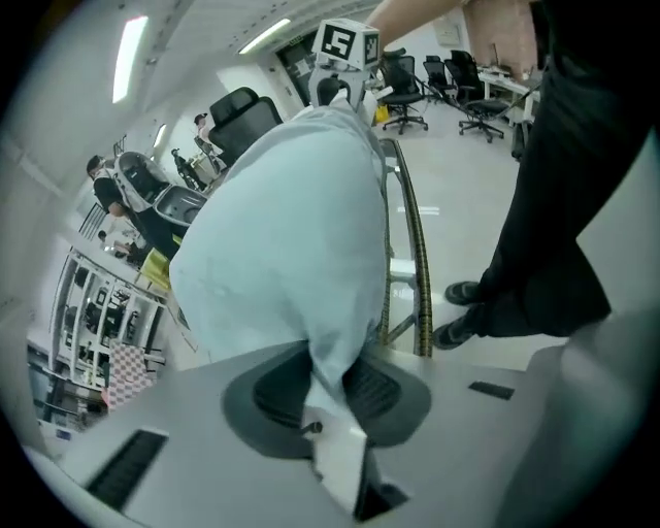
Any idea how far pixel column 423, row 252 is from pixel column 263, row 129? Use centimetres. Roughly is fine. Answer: About 129 cm.
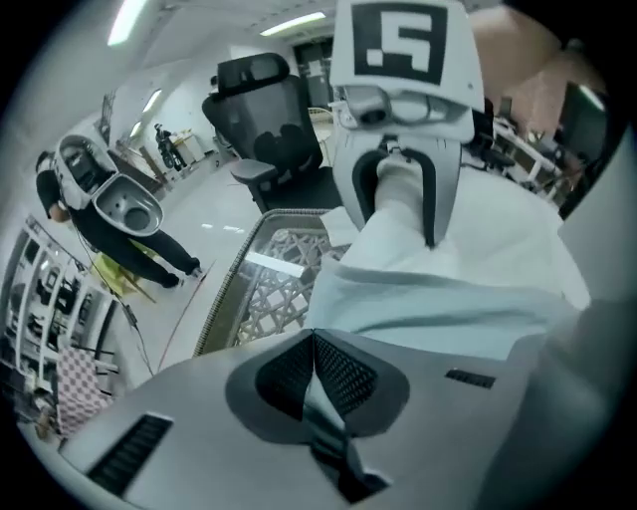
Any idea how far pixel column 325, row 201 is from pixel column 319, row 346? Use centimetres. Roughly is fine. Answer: About 64 cm.
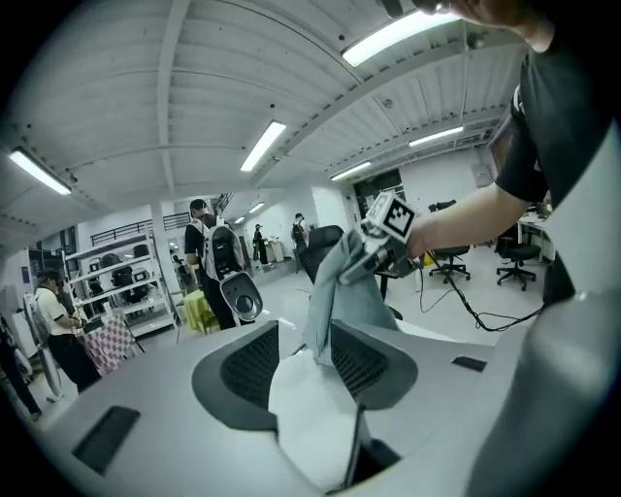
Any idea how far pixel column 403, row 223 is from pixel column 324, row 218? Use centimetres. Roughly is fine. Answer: About 408 cm.
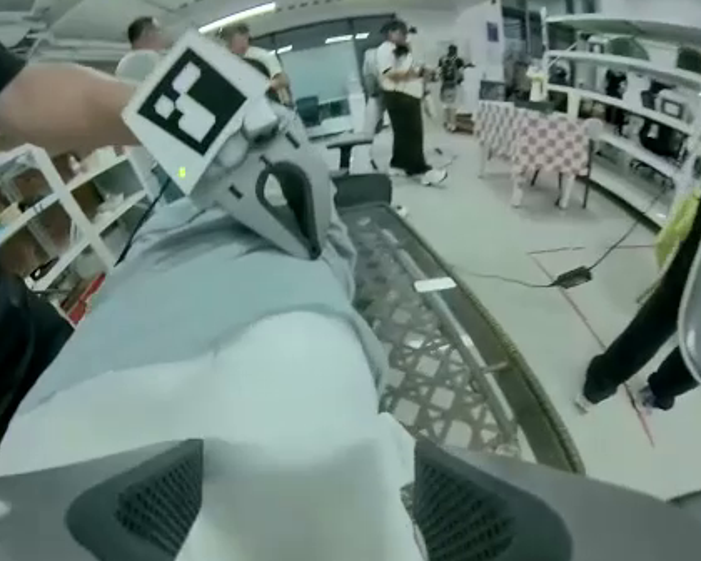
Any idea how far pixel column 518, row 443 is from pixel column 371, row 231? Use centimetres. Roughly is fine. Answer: About 44 cm.
